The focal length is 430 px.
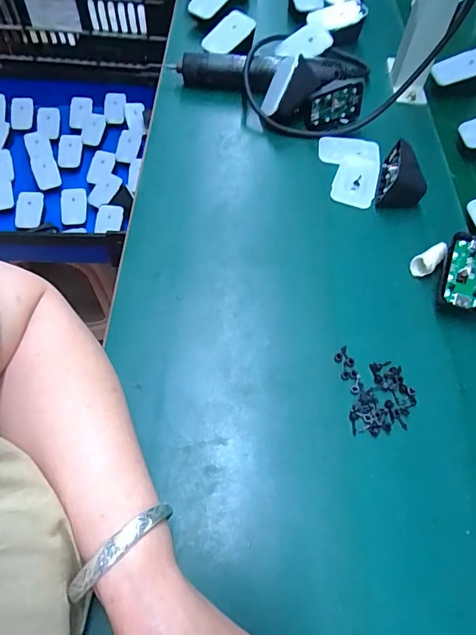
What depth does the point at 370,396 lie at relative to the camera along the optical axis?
34.9cm

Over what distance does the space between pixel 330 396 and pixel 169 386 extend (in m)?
0.130

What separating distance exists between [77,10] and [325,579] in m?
0.950

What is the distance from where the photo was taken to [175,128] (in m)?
0.509

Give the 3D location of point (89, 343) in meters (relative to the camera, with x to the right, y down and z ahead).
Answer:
(-0.097, 0.017, 0.280)

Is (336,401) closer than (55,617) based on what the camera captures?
No

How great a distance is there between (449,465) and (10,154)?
91.6 cm

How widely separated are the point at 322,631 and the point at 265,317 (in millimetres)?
228

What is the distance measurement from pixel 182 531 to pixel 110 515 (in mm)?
90

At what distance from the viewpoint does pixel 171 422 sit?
1.093 ft

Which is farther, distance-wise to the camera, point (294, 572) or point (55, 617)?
point (294, 572)

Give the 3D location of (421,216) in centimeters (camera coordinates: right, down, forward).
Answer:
(19.1, -10.5, 44.8)

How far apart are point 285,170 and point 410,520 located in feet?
1.180

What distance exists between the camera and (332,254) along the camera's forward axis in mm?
422

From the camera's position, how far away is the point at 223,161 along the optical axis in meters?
0.478

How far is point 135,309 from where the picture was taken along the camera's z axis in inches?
14.93

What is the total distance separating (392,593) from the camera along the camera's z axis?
28.4 centimetres

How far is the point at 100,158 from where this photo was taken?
82.3cm

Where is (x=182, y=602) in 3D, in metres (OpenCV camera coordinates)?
(-0.026, 0.135, 0.204)

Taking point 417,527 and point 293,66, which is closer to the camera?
point 417,527

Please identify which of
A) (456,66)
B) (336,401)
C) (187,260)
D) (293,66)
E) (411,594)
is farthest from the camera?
(456,66)

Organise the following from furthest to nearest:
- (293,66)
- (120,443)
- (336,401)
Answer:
(293,66) > (336,401) > (120,443)

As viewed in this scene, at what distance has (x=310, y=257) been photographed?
418mm
